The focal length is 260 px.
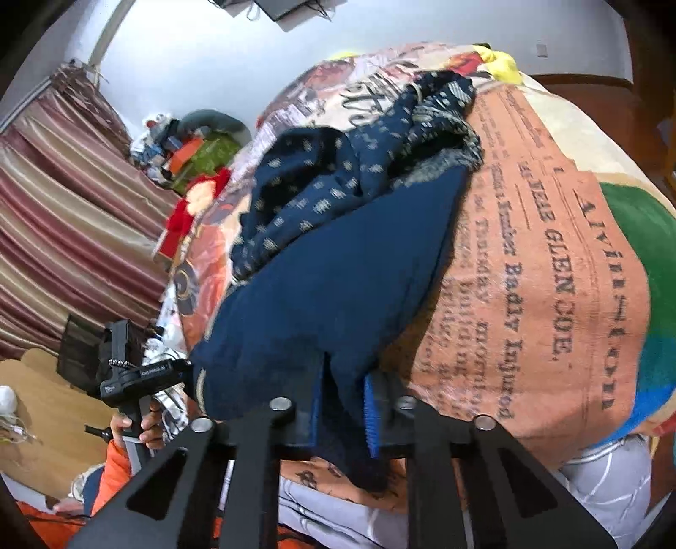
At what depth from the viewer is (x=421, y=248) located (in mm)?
115

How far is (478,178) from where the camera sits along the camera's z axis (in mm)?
149

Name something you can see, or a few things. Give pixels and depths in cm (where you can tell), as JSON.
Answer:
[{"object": "orange sleeve", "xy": [114, 468]}, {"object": "printed blanket", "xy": [541, 262], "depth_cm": 8.6}, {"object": "navy sweater", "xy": [338, 270], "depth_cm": 13.1}, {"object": "red plush toy", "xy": [186, 210], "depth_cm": 72.5}]

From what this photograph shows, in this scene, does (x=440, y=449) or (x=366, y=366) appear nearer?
(x=440, y=449)

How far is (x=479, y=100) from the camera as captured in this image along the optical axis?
0.242 m

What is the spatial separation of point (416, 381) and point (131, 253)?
1961mm

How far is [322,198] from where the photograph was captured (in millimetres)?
186

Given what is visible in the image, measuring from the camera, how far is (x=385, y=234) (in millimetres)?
131

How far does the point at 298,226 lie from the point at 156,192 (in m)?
2.032

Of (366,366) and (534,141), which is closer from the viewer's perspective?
(366,366)

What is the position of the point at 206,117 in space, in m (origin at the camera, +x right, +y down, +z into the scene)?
(-0.917, -1.155, 1.334)

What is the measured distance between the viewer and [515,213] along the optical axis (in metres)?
0.107

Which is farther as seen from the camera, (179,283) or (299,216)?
(179,283)

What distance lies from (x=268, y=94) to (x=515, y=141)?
176.2 cm

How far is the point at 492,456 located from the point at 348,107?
52.5cm

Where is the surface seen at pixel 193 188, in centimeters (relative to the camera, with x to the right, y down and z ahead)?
(-51.0, -33.5, 75.3)

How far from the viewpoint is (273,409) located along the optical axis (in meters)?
0.073

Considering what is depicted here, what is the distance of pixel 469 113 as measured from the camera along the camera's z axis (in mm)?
249
